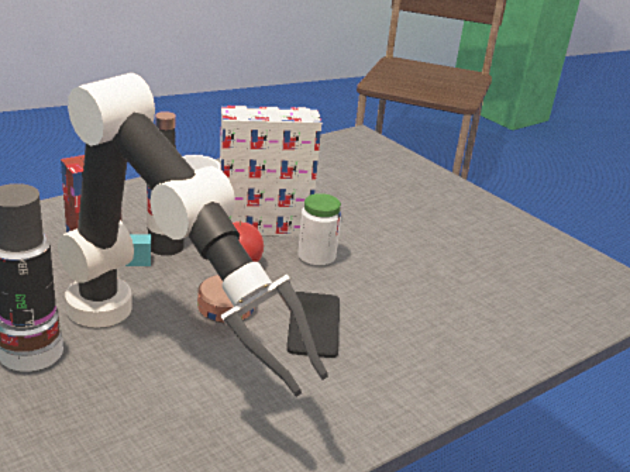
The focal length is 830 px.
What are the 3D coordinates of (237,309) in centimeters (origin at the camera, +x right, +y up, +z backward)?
(-9.0, -8.5, -96.3)

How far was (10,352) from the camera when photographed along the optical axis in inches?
41.51

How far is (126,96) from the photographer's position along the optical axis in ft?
3.258

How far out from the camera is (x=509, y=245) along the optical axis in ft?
4.879

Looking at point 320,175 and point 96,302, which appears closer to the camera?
point 96,302

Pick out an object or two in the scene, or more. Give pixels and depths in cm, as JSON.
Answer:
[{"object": "can", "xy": [23, 285], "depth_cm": 100.4}, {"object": "block", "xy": [141, 250], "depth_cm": 130.4}, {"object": "cylinder", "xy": [16, 217], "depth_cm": 96.9}, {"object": "box", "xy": [269, 164], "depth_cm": 137.2}]

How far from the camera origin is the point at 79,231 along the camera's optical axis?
1.116m

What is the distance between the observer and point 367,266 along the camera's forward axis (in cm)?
138.2

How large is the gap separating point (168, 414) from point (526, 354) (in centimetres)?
52.3

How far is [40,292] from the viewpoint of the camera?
1023 millimetres

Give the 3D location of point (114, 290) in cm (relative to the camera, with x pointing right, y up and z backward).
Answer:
(-28.7, -7.8, -117.8)

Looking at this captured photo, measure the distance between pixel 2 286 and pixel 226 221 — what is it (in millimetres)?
290

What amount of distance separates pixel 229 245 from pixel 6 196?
27.3 centimetres

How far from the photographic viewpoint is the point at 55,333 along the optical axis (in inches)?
42.16

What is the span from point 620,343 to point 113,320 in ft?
2.466

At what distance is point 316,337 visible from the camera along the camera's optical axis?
1.186m
